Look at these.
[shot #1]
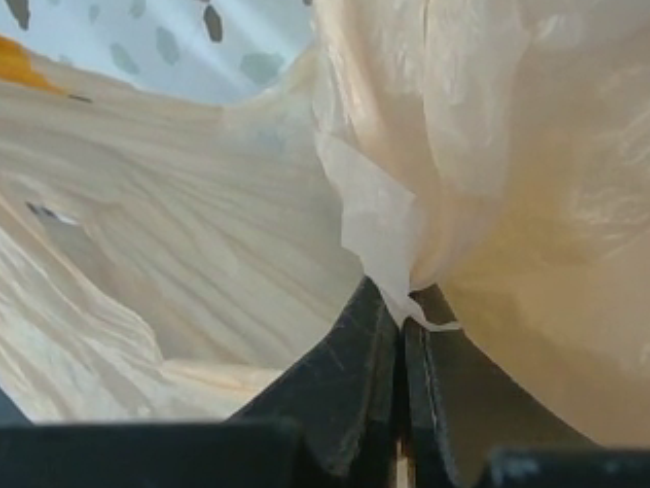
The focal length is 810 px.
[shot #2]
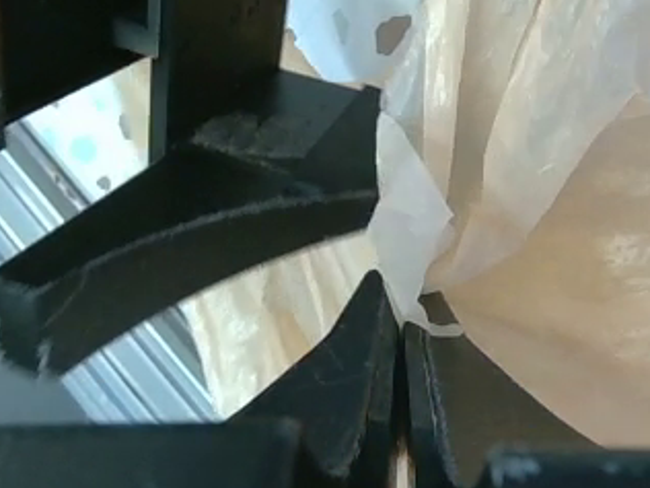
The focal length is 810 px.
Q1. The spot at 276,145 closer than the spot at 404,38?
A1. Yes

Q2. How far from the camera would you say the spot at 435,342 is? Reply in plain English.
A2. I'd say 109 mm.

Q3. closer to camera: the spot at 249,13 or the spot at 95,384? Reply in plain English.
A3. The spot at 249,13 is closer.

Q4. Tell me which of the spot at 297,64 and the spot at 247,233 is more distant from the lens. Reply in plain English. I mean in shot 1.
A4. the spot at 297,64

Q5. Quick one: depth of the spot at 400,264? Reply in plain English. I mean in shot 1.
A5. Estimated at 130 mm.

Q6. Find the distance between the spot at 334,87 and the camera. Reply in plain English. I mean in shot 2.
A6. It's about 197 mm away.

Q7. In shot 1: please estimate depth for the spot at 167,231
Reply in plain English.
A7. Roughly 208 mm.

